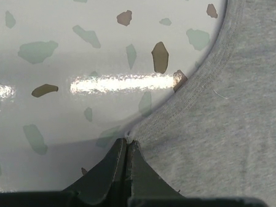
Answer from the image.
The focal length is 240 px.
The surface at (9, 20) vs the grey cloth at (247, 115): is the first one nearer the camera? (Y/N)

Y

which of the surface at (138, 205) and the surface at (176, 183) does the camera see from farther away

the surface at (176, 183)

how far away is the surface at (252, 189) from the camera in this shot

18.8 centimeters

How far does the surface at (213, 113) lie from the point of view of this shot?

17.3 centimeters

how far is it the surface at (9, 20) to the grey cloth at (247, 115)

17.1 centimeters

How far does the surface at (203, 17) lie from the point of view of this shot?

16.9 centimeters

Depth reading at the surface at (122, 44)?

15.0 centimeters

